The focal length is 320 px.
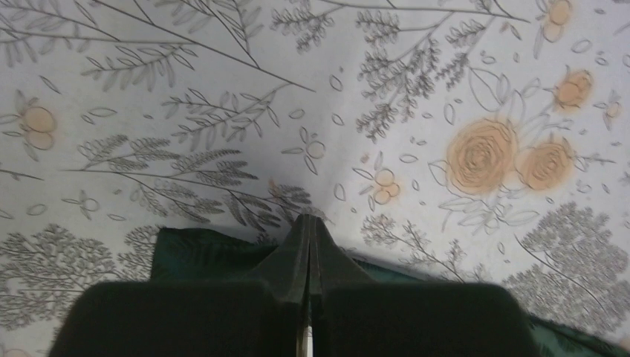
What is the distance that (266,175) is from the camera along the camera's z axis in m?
0.14

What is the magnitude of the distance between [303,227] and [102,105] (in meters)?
0.09

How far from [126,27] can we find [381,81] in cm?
10.0

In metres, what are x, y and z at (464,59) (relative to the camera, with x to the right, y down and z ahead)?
(0.066, -0.054, 0.141)

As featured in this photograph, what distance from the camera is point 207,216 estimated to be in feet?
0.47

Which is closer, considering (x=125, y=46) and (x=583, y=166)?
(x=125, y=46)

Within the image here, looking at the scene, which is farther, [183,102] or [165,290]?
[183,102]

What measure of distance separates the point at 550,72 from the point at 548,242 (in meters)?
0.10

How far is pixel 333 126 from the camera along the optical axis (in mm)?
140

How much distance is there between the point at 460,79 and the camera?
0.14 meters

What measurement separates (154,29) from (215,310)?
0.12 meters

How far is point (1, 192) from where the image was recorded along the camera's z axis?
0.12m

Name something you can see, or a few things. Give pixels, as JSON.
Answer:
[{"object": "tie", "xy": [195, 252]}]

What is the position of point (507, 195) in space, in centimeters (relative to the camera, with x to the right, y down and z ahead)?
(10.2, 0.7, 17.0)

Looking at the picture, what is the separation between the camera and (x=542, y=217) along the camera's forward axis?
18.0 cm

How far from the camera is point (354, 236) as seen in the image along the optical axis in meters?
0.16

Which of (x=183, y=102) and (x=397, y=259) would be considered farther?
(x=397, y=259)

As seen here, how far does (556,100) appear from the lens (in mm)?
157
